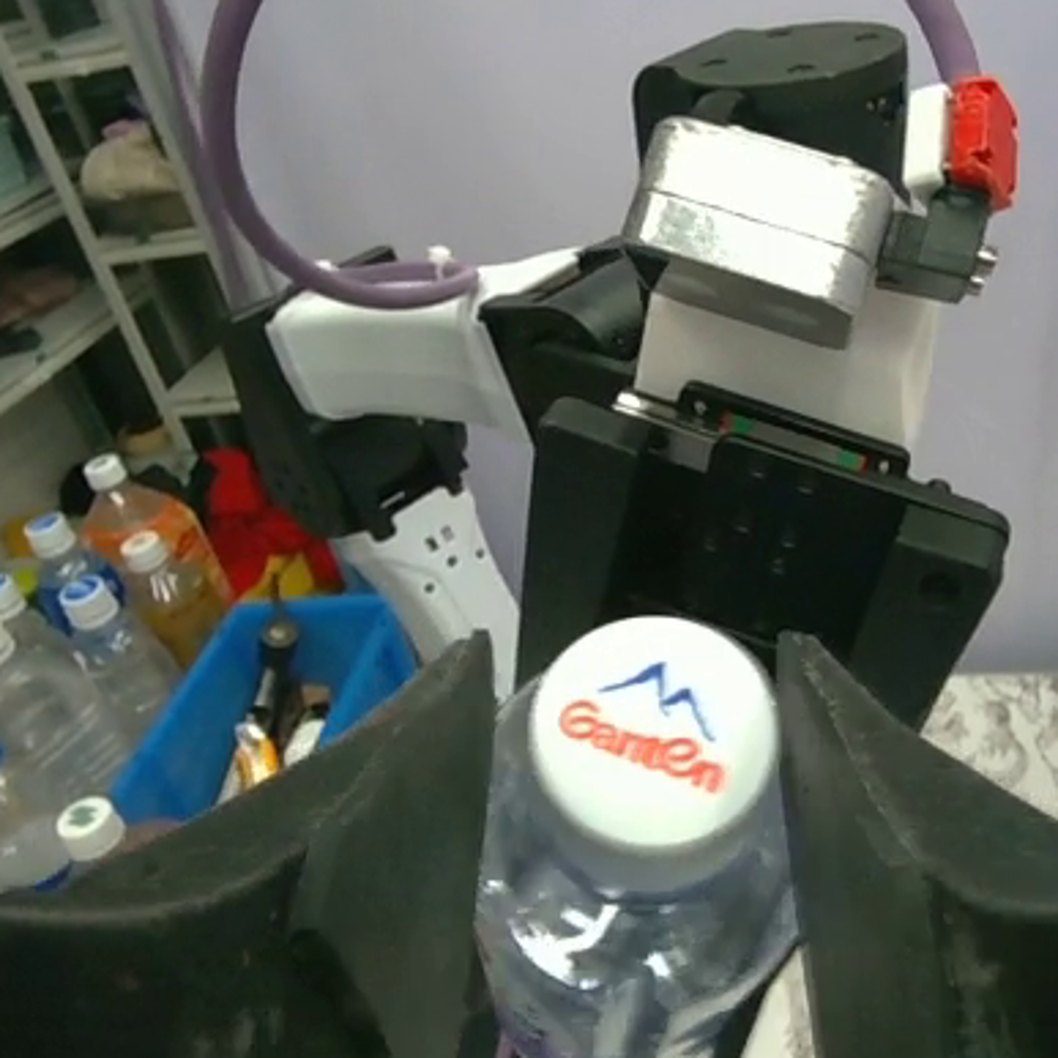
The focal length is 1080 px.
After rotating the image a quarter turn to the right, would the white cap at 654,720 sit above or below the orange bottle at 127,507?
below

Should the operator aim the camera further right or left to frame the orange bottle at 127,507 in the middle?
left

